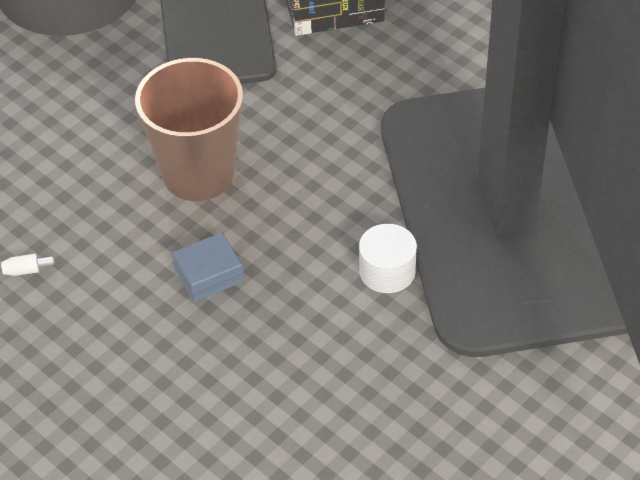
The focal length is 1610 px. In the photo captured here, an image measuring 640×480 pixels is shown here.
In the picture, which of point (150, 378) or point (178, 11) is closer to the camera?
point (150, 378)

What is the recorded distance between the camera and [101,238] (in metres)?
1.072

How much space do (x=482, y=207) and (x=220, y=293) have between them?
183mm

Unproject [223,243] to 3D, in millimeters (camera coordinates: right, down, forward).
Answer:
(-62, 2, 1042)

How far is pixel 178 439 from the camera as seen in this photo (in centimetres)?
97.3

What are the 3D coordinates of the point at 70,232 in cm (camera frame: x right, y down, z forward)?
(-16.7, -0.5, 107.6)

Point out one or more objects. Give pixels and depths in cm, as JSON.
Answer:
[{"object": "cup", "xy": [192, 109], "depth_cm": 109.3}, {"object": "cap", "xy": [387, 258], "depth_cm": 102.3}]

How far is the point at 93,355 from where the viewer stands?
3.323 feet

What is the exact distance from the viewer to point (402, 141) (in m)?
1.106

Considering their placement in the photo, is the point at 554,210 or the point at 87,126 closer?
the point at 554,210

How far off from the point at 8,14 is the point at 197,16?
0.466 ft

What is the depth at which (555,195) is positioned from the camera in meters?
1.073

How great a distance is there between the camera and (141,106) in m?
1.045

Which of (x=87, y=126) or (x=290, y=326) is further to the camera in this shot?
(x=87, y=126)

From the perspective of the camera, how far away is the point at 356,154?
1.113 meters

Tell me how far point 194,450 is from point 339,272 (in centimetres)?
16.0

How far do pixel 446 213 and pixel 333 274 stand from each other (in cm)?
8.7

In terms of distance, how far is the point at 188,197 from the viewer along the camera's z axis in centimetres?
108.7
